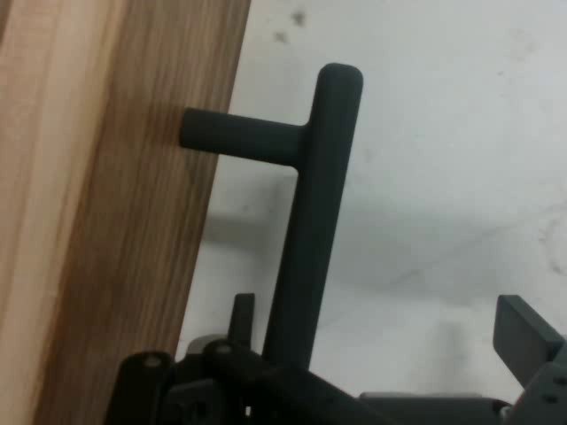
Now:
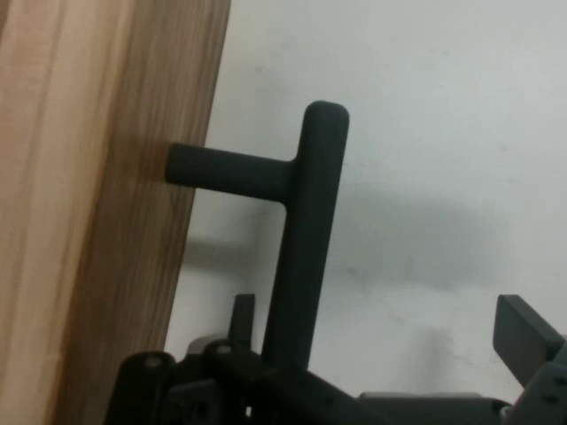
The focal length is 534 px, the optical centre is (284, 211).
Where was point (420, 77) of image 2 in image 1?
out of view
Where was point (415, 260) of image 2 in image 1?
out of view
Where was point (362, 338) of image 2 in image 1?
out of view
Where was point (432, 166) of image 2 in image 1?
out of view
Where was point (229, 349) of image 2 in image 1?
on the gripper
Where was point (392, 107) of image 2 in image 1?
out of view
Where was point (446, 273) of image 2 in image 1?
out of view
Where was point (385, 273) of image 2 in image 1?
out of view
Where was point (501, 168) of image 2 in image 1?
out of view
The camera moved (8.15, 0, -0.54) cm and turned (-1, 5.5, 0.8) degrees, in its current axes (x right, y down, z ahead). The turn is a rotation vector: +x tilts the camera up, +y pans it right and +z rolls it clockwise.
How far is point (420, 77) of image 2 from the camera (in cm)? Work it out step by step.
In image 1: out of view, so can't triangulate
Depth by eye: about 25.0 cm
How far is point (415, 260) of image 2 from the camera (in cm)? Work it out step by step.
In image 1: out of view, so can't triangulate
Depth by eye: about 24.4 cm
